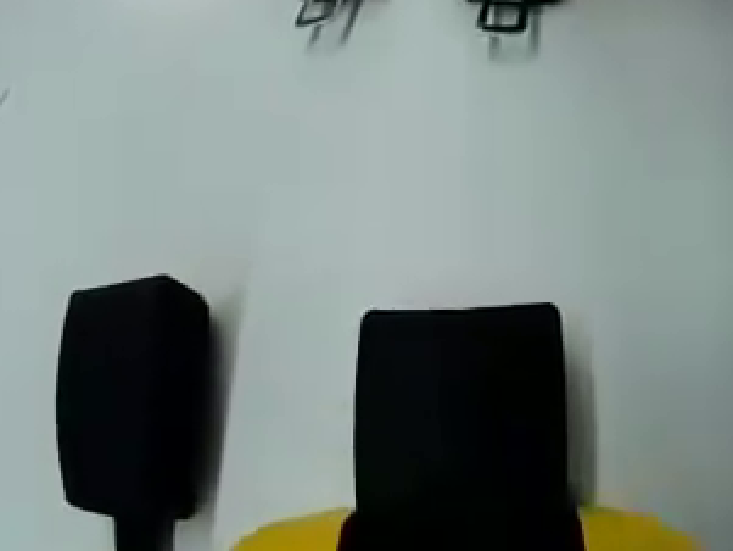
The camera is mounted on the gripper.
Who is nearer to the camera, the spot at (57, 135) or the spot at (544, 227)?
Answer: spot at (544, 227)
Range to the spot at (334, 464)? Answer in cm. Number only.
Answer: 13.7
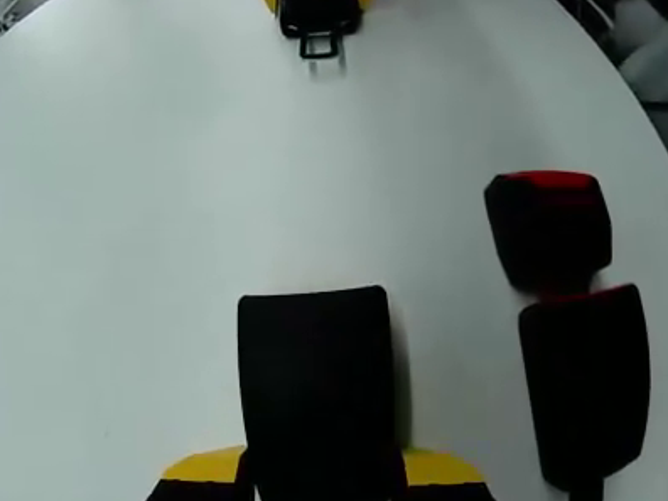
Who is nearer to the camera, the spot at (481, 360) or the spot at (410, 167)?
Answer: spot at (481, 360)
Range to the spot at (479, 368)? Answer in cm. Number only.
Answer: 12.8
